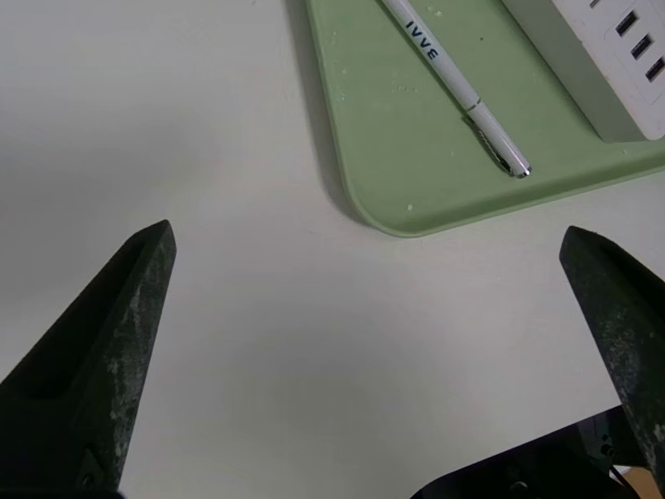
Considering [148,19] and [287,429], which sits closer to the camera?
[148,19]

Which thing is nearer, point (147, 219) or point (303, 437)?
point (147, 219)

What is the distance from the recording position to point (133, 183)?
22.6cm

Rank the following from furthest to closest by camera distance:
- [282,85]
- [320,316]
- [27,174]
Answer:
1. [320,316]
2. [282,85]
3. [27,174]

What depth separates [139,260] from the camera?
101 millimetres

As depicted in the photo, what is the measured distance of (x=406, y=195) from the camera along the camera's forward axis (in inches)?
10.29

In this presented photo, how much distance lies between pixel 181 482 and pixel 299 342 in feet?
0.29

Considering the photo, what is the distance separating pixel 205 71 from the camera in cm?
22.9

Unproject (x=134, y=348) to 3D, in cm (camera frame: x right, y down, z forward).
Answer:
(-3.6, 1.8, 9.3)

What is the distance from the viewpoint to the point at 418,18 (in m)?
0.24

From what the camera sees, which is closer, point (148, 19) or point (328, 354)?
point (148, 19)

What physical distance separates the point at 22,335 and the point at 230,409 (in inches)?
3.89

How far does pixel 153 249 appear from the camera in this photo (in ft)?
0.34

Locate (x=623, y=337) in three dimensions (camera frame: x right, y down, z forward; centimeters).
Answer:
(5.4, 1.6, 9.7)

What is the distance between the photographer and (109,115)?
0.22 meters

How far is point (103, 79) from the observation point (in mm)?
217

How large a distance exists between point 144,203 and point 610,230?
25.7 cm

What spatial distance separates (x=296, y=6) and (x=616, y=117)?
0.559 ft

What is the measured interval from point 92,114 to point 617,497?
41.0 centimetres

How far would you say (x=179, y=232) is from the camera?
0.23 meters

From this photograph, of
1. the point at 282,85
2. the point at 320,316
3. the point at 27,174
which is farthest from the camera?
the point at 320,316

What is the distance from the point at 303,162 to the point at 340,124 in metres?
0.03

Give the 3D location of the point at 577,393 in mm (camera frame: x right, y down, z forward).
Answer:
(149, 88, 315)
